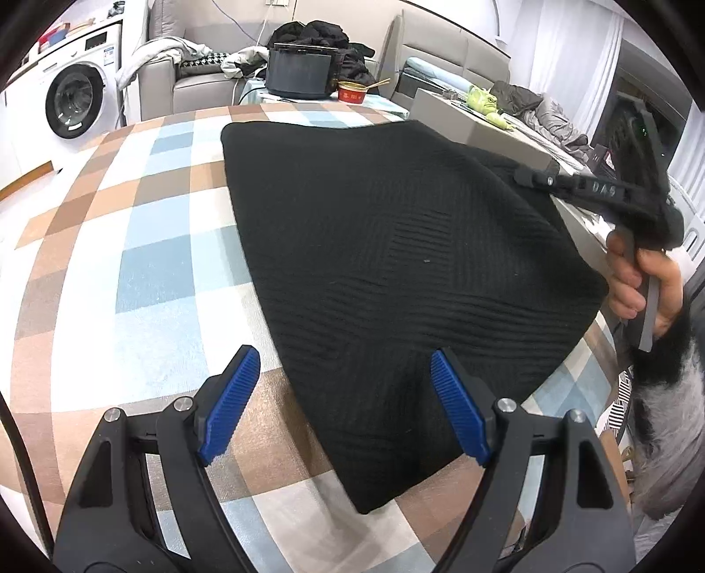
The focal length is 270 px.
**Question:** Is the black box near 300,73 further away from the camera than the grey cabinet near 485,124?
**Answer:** Yes

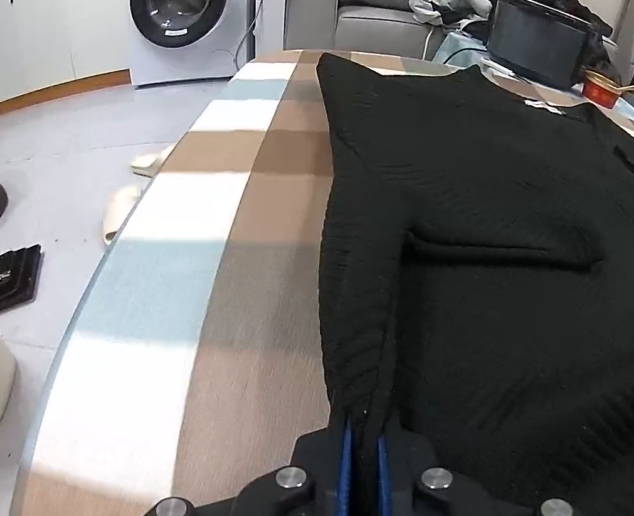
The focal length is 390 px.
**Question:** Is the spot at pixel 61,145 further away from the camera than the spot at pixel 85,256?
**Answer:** Yes

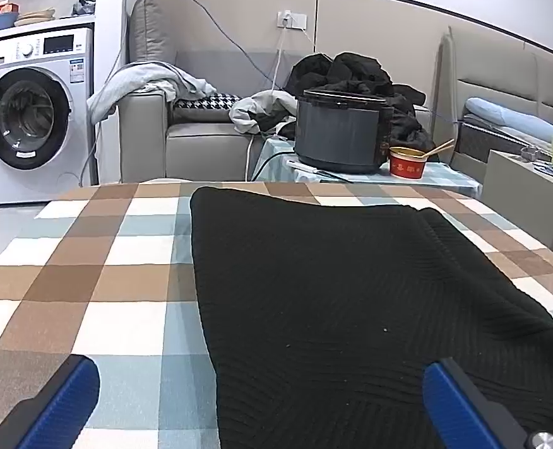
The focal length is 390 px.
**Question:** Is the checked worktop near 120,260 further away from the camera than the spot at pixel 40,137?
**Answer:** No

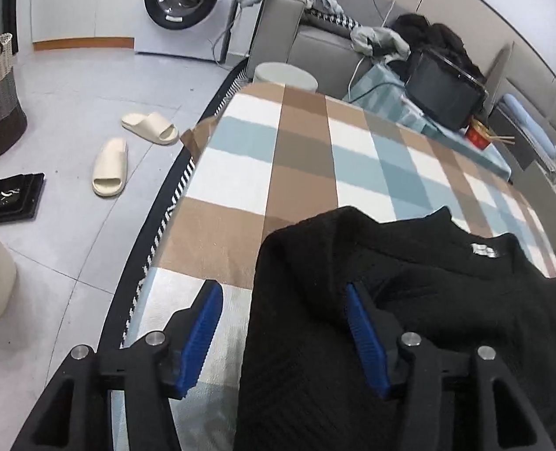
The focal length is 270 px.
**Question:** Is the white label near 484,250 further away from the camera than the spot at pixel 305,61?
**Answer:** No

